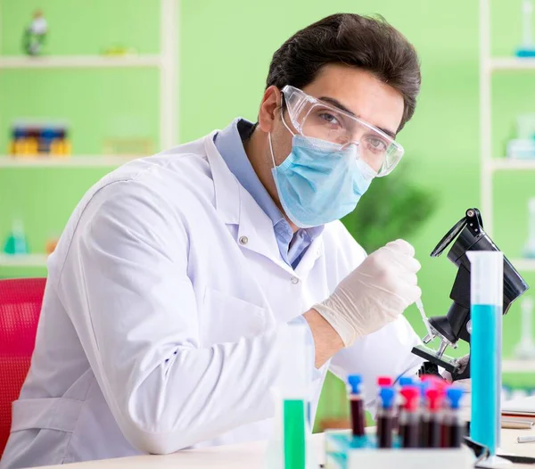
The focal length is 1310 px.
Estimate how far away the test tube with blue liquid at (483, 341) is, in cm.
161.3
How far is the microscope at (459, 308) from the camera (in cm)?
194.7
